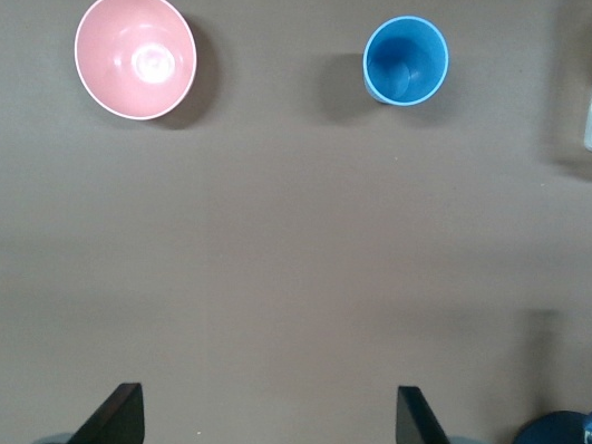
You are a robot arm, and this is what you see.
Which vertical edge of the frame is not the closest one to the blue cup at pixel column 407, row 49, left or right?
left
Would the pink bowl at pixel column 135, row 47 be on the left or right hand side of a person looking over the camera's shoulder?
left
Which side of the frame should the arm head for if it wants to avoid the blue cup at pixel column 407, row 49: left or right?
left
